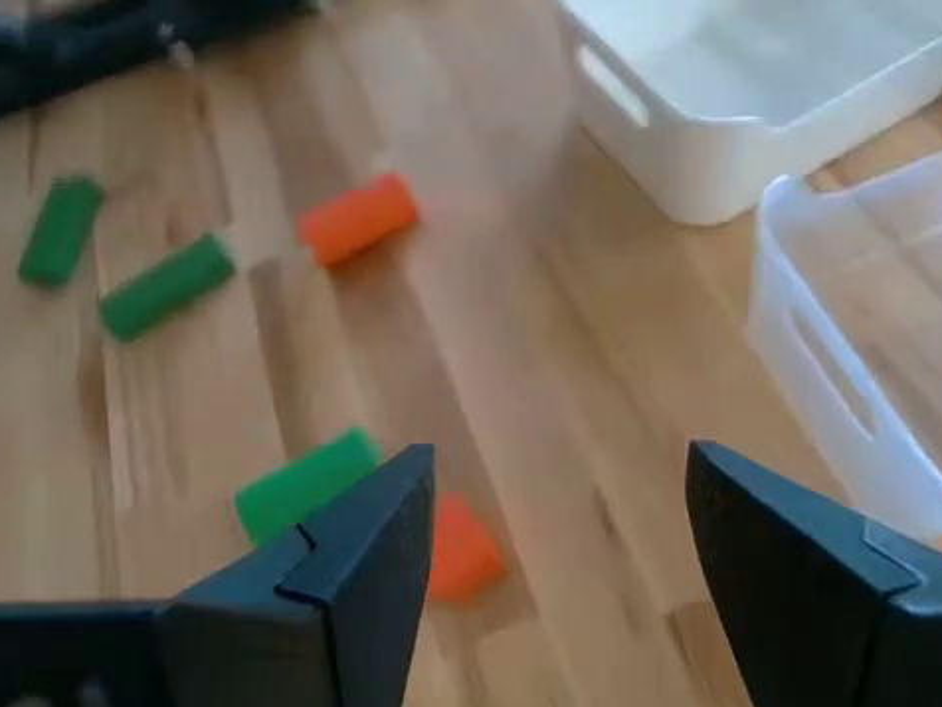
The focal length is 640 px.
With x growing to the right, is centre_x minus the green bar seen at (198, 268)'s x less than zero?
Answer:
no
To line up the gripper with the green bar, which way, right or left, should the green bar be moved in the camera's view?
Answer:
right
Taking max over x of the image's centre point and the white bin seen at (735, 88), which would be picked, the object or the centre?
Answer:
the object
